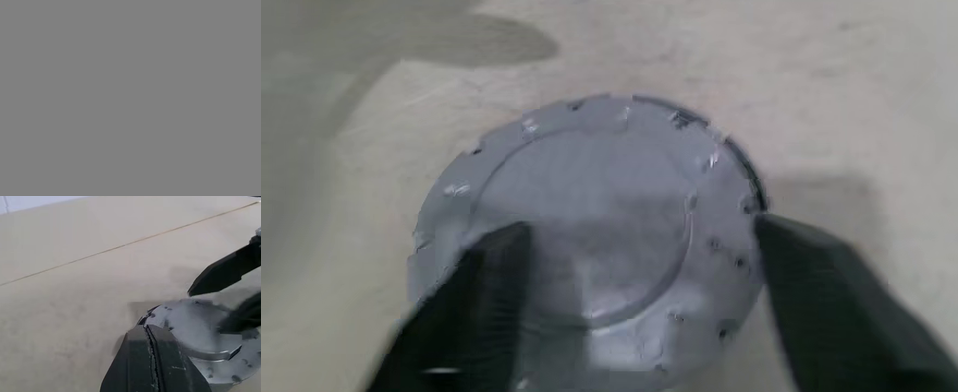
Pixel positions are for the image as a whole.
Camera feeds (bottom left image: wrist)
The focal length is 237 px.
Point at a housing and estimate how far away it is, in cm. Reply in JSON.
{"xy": [225, 373], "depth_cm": 15.9}
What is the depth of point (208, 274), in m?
0.209
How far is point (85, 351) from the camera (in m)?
0.224
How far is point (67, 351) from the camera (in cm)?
22.5
